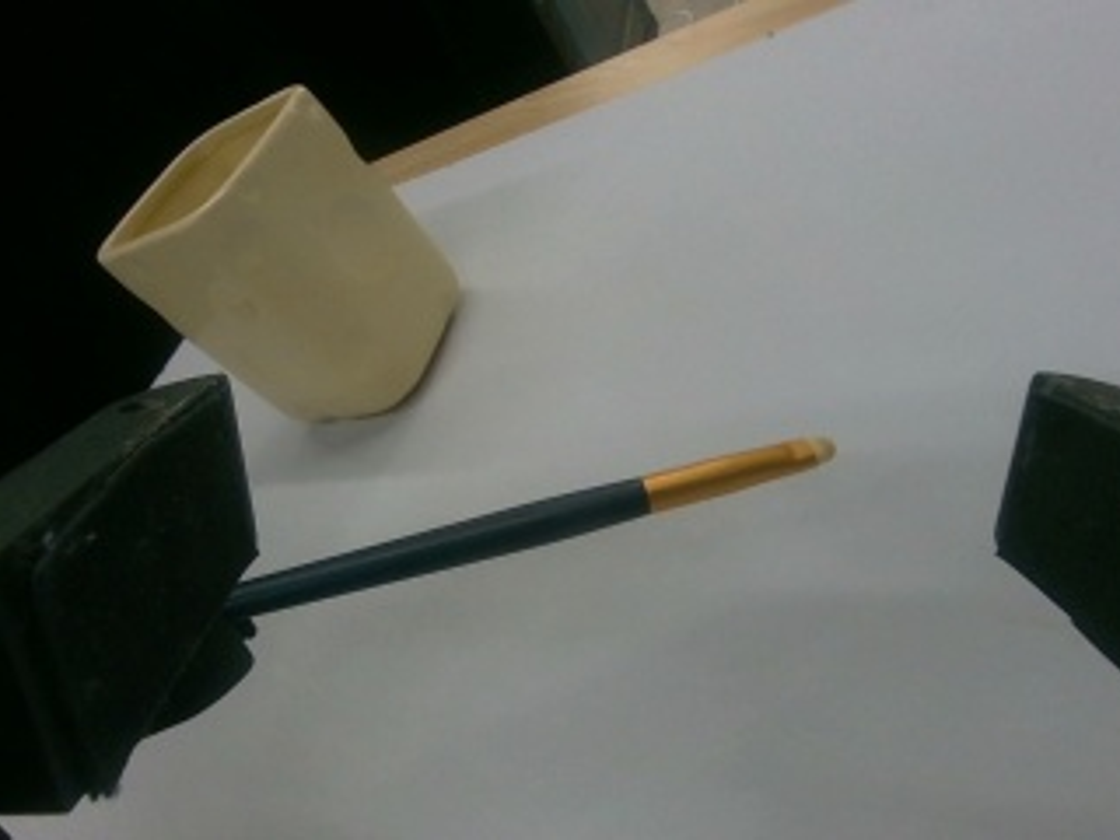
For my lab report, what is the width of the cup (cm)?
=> 9.8
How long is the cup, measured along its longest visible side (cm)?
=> 14.1
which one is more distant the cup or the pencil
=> cup
